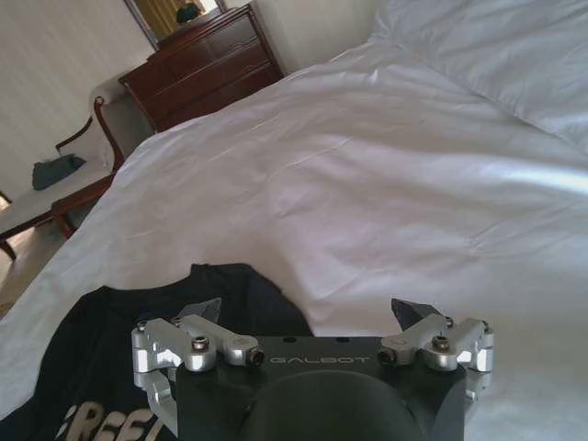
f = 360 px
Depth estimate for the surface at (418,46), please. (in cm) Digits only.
84.4
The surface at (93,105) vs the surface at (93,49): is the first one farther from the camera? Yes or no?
No
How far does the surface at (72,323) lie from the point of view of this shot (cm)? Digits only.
51.6
